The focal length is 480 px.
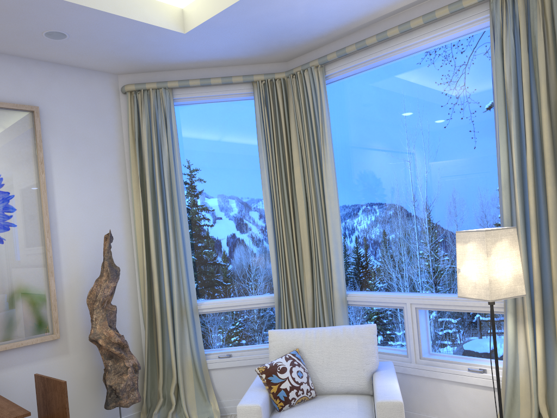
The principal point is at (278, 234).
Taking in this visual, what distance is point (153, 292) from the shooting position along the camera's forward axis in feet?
11.2

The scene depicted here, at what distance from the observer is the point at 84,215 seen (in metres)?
3.21

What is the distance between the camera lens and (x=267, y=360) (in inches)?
137

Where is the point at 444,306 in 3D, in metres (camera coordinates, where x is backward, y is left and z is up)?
(-2.79, -0.96, -0.41)

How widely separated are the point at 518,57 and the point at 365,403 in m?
1.90

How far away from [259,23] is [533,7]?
4.70 feet

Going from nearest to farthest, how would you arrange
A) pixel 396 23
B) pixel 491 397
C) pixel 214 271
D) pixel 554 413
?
pixel 554 413
pixel 491 397
pixel 396 23
pixel 214 271

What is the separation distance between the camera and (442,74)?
277 centimetres

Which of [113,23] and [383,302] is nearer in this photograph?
[113,23]

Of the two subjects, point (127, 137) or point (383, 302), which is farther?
point (127, 137)

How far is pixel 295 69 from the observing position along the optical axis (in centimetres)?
333

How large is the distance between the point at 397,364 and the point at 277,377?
34.6 inches

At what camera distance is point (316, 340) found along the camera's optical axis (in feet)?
8.97

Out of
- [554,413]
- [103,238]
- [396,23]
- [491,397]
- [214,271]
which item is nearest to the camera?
[554,413]

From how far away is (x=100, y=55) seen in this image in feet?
10.1

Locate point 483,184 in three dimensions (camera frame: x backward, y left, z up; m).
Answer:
(-2.65, -1.13, 0.28)

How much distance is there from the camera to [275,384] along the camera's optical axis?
252 centimetres

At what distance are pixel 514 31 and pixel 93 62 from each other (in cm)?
252

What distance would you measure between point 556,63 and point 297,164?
1665 mm

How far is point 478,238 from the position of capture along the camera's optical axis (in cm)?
217

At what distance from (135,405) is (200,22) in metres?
2.56

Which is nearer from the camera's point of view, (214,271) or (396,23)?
(396,23)

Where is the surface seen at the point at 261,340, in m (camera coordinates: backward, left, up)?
(-3.51, 0.12, -0.77)
